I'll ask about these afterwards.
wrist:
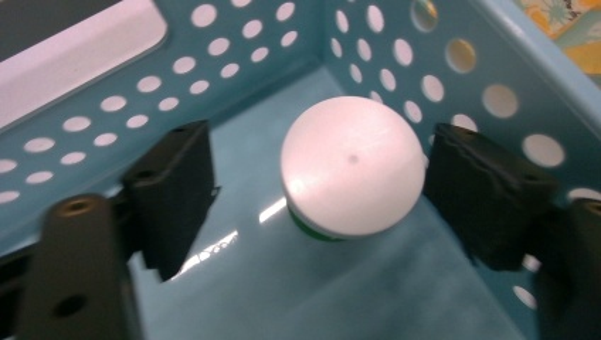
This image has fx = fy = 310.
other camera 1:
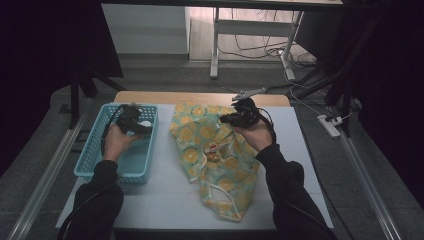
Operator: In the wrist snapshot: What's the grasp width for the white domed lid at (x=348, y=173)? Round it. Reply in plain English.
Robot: Side to side, the width of the white domed lid at (x=348, y=173) is about 4 cm.
